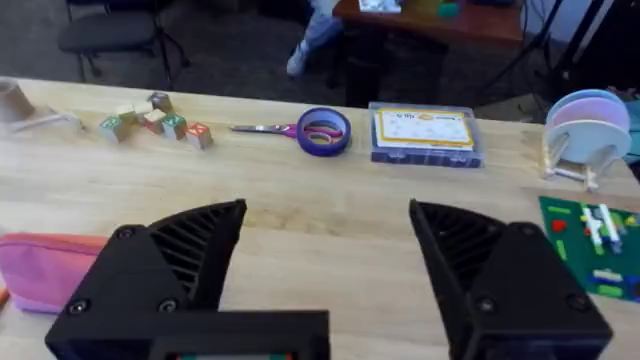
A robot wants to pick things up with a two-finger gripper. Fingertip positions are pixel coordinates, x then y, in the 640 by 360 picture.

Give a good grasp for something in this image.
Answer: [[183, 137], [210, 147]]

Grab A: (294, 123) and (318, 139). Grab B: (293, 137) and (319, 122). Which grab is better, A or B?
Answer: A

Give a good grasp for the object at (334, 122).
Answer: [[291, 135], [334, 137]]

